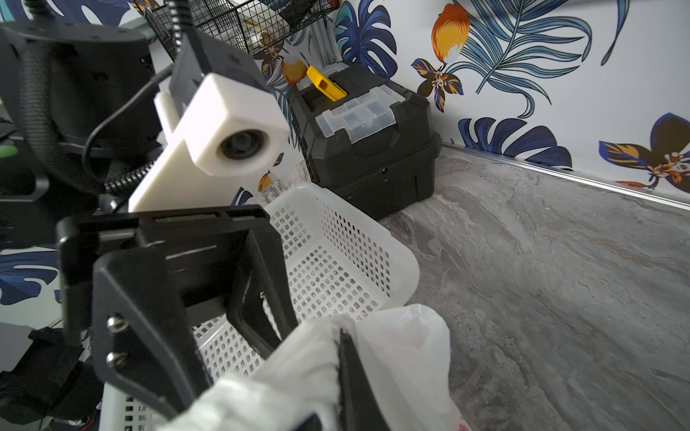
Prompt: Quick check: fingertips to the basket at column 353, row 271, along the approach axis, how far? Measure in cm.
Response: 24.5 cm

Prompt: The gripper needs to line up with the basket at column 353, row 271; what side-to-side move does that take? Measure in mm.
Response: right: 28 mm

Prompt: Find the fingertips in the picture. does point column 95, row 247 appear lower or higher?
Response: higher

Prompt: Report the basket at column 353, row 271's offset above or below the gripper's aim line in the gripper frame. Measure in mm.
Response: down: 167 mm

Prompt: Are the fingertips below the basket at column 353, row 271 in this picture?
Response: yes

